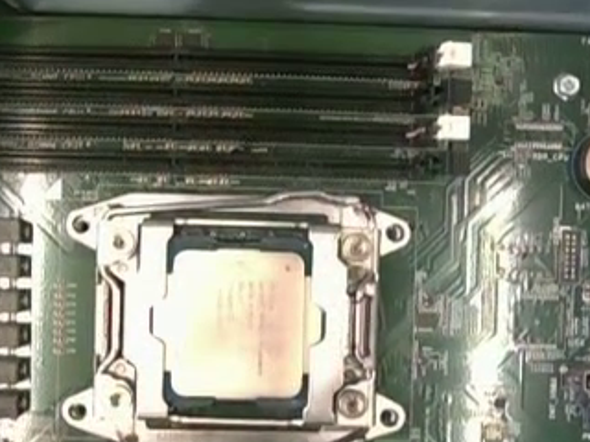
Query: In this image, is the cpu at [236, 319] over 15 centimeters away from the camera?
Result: Yes.
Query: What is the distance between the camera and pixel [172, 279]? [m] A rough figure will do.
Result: I'd say 0.21 meters.
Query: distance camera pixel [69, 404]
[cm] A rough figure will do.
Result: Roughly 21 centimeters from the viewpoint.
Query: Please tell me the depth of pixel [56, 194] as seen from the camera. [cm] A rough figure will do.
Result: 22 centimeters, roughly.
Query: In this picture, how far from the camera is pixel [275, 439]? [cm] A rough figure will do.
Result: The camera is 22 centimeters from pixel [275, 439].
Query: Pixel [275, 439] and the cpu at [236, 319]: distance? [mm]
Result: ~39 millimeters
